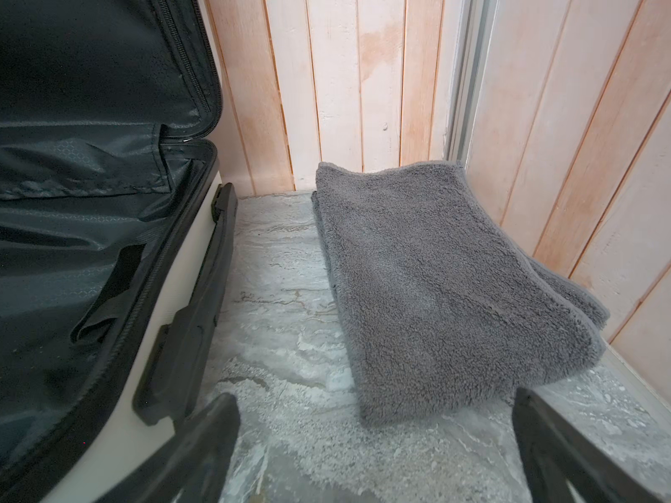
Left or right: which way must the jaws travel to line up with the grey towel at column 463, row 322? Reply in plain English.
It's right for the grey towel at column 463, row 322.
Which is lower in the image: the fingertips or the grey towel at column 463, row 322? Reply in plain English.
In the image, the fingertips appear lower than the grey towel at column 463, row 322.
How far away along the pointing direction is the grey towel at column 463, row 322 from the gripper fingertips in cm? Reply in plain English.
Around 11.0 centimetres to go.
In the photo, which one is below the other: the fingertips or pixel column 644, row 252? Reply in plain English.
The fingertips appear below pixel column 644, row 252 in the photo.
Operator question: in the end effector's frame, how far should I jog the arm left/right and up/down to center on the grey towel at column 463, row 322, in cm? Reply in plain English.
You'd move 7.4 centimetres to the right and 6.2 centimetres down.
